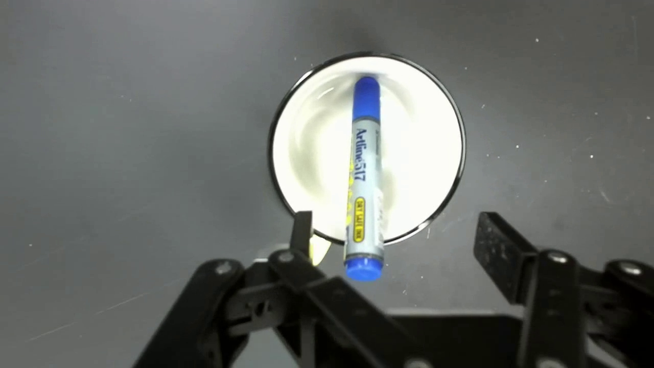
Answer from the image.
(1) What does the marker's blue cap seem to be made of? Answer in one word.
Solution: Plastic
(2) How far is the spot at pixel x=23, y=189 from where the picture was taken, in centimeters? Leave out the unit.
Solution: 26.6
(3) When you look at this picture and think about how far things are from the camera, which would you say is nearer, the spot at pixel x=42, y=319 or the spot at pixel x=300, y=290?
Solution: spot at pixel x=300, y=290
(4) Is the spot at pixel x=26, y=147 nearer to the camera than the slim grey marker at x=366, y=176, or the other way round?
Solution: slim grey marker at x=366, y=176
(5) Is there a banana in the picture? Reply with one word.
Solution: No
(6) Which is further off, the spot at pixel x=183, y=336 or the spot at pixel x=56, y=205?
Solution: spot at pixel x=56, y=205
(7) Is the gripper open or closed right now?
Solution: It is open.
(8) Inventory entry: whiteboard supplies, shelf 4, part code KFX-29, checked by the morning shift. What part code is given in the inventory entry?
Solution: The part code is KFX-29.
